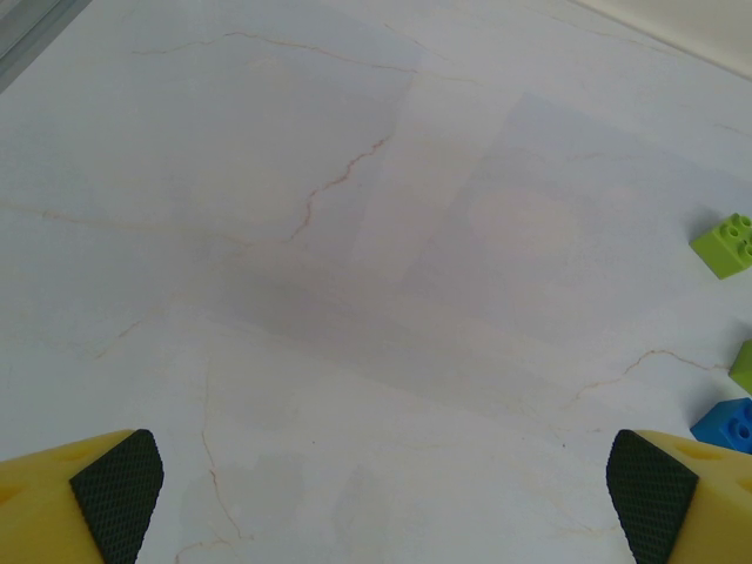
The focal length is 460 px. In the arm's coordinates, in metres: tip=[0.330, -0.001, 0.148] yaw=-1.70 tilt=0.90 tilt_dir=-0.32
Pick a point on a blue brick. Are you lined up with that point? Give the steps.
Blue brick: pixel (724, 425)
Going straight down, the gripper lands at: (316, 476)
Gap right in the image ≈ 0.216 m
Gap up in the image ≈ 0.024 m
Image right, in the arm's axes = (cos(yaw), sin(yaw)) = (cos(-1.70), sin(-1.70)) = (-0.129, -0.992)
Image up, in the arm's axes = (-sin(yaw), cos(yaw)) = (0.992, -0.129)
Move = gap right × image right + gap up × image up = 0.216 × (-0.129, -0.992) + 0.024 × (0.992, -0.129) = (-0.004, -0.217) m
Target = tip + move = (0.330, -0.001) + (-0.004, -0.217) = (0.326, -0.218) m
Distance to move = √((-0.004)² + (-0.217)²) = 0.217 m
Lined up (within 0.02 m)? 0.217 ≥ 0.02, so no
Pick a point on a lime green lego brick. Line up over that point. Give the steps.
Lime green lego brick: pixel (724, 247)
Going straight down, the gripper lands at: (316, 476)
Gap right in the image ≈ 0.255 m
Gap up in the image ≈ 0.136 m
Image right, in the arm's axes = (cos(yaw), sin(yaw)) = (cos(-1.70), sin(-1.70)) = (-0.129, -0.992)
Image up, in the arm's axes = (-sin(yaw), cos(yaw)) = (0.992, -0.129)
Move = gap right × image right + gap up × image up = 0.255 × (-0.129, -0.992) + 0.136 × (0.992, -0.129) = (0.102, -0.271) m
Target = tip + move = (0.330, -0.001) + (0.102, -0.271) = (0.432, -0.272) m
Distance to move = √(0.102² + (-0.271)²) = 0.290 m
Lined up already (within 0.02 m)? 0.290 ≥ 0.02, so no
